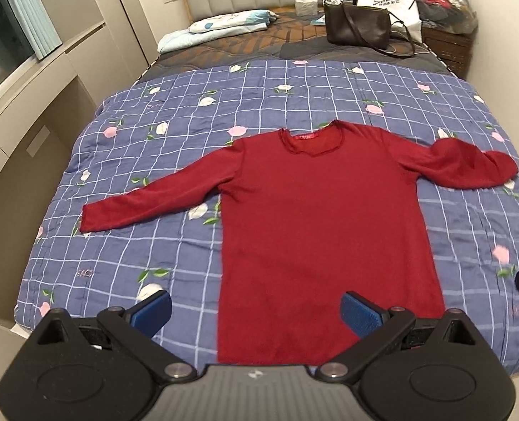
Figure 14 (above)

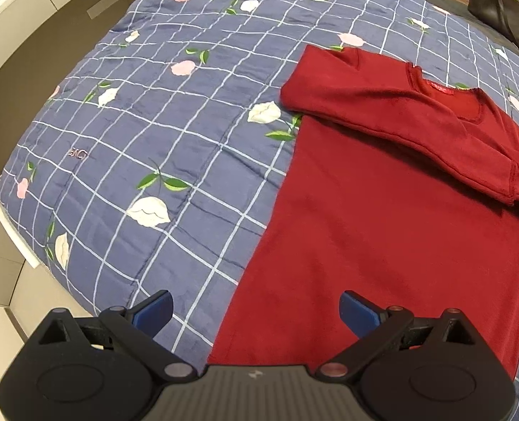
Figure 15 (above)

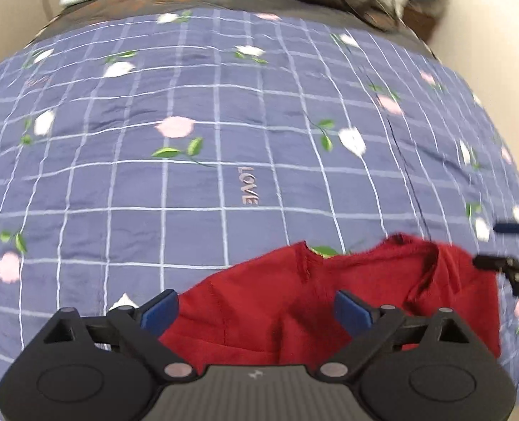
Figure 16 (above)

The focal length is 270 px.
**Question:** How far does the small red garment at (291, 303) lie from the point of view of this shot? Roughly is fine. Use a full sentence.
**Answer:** Judging by eye, the small red garment at (291, 303) is 0.24m from the camera.

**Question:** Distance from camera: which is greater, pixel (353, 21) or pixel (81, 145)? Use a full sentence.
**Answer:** Of pixel (353, 21) and pixel (81, 145), the more distant from the viewpoint is pixel (353, 21).

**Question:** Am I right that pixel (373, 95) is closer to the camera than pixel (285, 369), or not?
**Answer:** no

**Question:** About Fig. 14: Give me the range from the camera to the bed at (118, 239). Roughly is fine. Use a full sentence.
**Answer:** Looking through the camera, the bed at (118, 239) is about 0.54m away.

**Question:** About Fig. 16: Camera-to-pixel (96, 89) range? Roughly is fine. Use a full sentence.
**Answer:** Along the camera's viewing axis, pixel (96, 89) is 0.35m out.

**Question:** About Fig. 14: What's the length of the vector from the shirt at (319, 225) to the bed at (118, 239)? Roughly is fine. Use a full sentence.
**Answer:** The 3D distance between the shirt at (319, 225) and the bed at (118, 239) comes to 0.44m.

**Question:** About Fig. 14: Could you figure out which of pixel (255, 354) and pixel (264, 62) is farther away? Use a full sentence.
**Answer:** Checking pixel (255, 354) against pixel (264, 62), the farther from the camera turns out to be pixel (264, 62).

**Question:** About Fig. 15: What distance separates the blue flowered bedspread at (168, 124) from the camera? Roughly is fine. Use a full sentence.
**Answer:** The range from the camera to the blue flowered bedspread at (168, 124) is 0.36m.

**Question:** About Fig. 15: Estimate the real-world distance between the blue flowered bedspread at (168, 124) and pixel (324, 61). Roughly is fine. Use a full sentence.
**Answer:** The actual distance between the blue flowered bedspread at (168, 124) and pixel (324, 61) is close to 0.25m.

